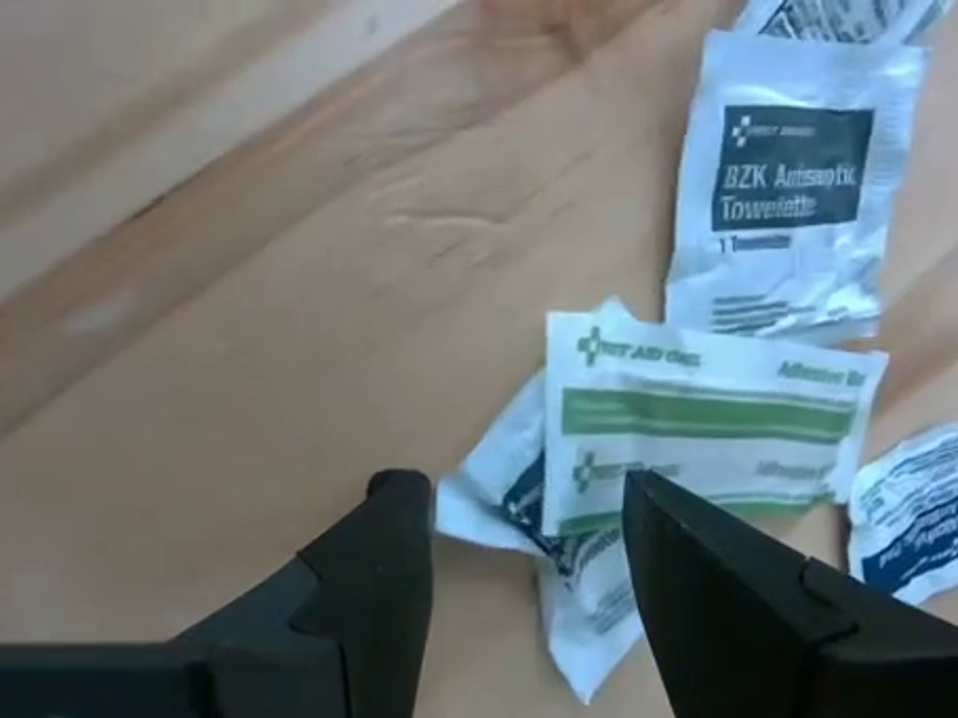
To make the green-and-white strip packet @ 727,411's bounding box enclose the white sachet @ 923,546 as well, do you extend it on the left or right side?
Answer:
right
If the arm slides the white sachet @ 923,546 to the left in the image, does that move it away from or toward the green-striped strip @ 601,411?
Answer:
toward
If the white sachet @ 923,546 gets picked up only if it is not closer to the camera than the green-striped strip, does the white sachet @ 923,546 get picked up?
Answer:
yes
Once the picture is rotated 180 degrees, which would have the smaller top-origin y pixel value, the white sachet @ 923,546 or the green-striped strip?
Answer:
the white sachet
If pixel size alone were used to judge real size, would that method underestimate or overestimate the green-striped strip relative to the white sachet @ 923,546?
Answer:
overestimate
